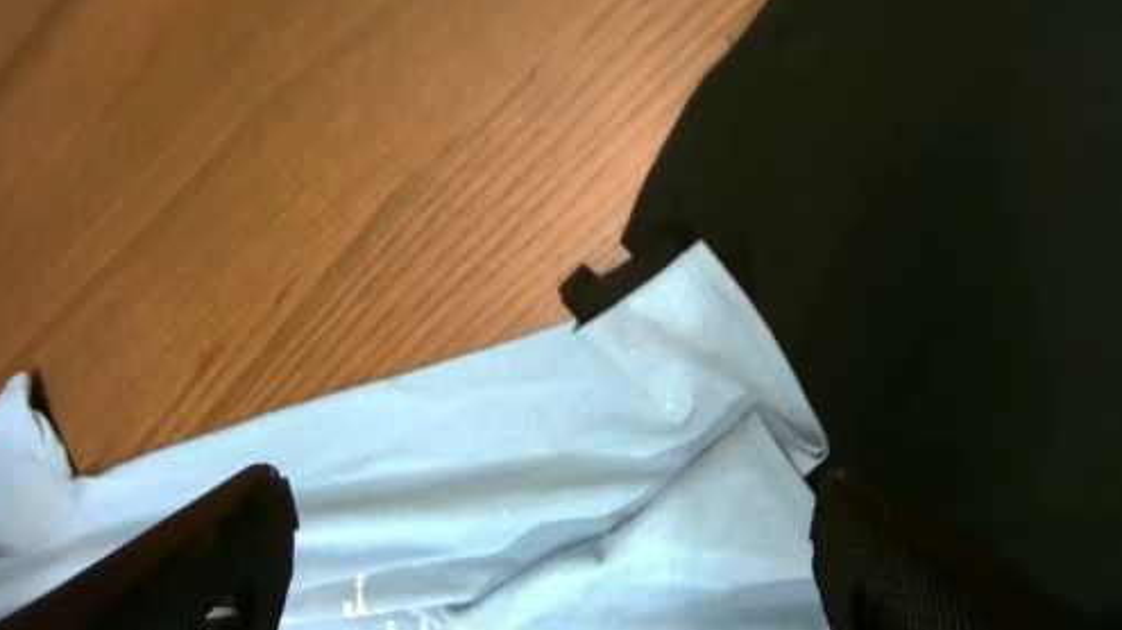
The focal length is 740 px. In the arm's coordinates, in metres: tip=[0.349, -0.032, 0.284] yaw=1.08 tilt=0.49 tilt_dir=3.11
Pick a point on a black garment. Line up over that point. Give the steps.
Black garment: at (969, 168)
Going straight down, the gripper lands at: (685, 308)
Error right in the picture ≈ 0.134 m
Error up in the picture ≈ 0.070 m
Picture right, in the arm's axes = (cos(yaw), sin(yaw)) = (cos(1.08), sin(1.08)) = (0.471, 0.882)
Picture up, in the arm's axes = (-sin(yaw), cos(yaw)) = (-0.882, 0.471)
Move = error right * picture right + error up * picture up = 0.134 * (0.471, 0.882) + 0.070 * (-0.882, 0.471) = (0.001, 0.151) m
Target = tip + move = (0.349, -0.032) + (0.001, 0.151) = (0.350, 0.119) m
Distance to move = sqrt(0.001^2 + 0.151^2) = 0.151 m
Lined up to begin with (within 0.02 m)? 0.151 >= 0.02, so no
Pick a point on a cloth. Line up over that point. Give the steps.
Cloth: at (554, 499)
Going straight down, the gripper lands at: (685, 308)
Error right in the picture ≈ -0.070 m
Error up in the picture ≈ -0.107 m
Picture right, in the arm's axes = (cos(yaw), sin(yaw)) = (cos(1.08), sin(1.08)) = (0.471, 0.882)
Picture up, in the arm's axes = (-sin(yaw), cos(yaw)) = (-0.882, 0.471)
Move = error right * picture right + error up * picture up = -0.070 * (0.471, 0.882) + (-0.107) * (-0.882, 0.471) = (0.061, -0.112) m
Target = tip + move = (0.349, -0.032) + (0.061, -0.112) = (0.410, -0.144) m
Distance to move = sqrt(0.061^2 + (-0.112)^2) = 0.128 m
Lined up to begin with (within 0.02 m)? 0.128 >= 0.02, so no
